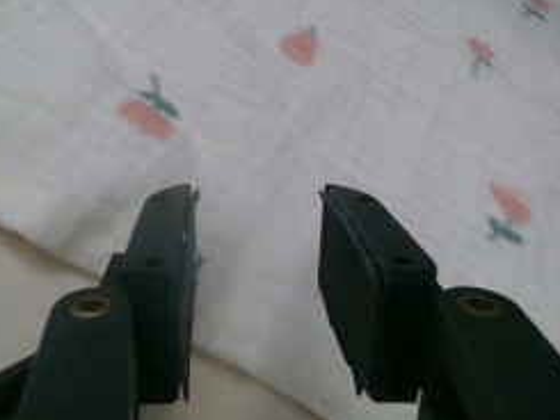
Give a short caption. Open gripper above a patterned cloth
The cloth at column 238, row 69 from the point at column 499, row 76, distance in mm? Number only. 130
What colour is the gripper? Black
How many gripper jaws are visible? Two
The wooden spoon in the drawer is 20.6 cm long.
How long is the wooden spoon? The wooden spoon is 20.6 cm long.
